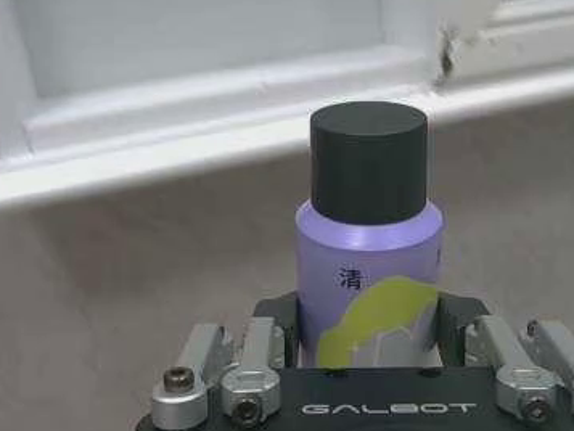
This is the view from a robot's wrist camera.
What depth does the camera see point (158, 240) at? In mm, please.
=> 503 millimetres.
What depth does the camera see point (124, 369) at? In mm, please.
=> 535 millimetres.
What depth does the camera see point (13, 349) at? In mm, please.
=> 506 millimetres.
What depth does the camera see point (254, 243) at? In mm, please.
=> 523 millimetres.
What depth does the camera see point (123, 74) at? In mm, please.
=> 453 millimetres.
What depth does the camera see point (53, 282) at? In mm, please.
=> 495 millimetres.
